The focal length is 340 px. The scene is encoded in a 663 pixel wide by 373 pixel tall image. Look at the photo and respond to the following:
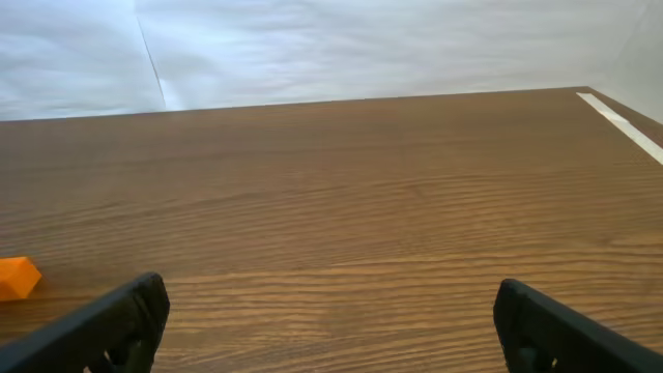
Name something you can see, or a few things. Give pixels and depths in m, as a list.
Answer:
- orange cube (19, 279): 0.294 m

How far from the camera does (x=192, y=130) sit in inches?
21.58

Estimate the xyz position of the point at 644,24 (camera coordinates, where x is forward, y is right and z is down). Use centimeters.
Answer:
(59.1, 54.9, -28.9)

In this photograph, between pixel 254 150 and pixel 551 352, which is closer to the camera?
pixel 551 352

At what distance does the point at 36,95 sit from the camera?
572mm

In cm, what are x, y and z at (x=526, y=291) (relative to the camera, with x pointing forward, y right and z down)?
(8.9, 5.2, 2.7)

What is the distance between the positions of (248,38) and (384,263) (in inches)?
17.01

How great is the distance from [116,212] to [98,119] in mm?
296

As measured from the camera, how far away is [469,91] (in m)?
0.645

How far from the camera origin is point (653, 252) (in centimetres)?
32.4

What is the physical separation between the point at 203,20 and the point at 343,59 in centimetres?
23.2

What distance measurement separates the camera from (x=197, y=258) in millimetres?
329

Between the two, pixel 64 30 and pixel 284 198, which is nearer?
pixel 284 198

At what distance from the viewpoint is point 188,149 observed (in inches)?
19.57

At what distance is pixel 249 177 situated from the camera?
1.436ft

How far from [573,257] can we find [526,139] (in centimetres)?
23.6

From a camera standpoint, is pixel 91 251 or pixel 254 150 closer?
pixel 91 251

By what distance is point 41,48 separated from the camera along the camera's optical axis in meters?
0.529
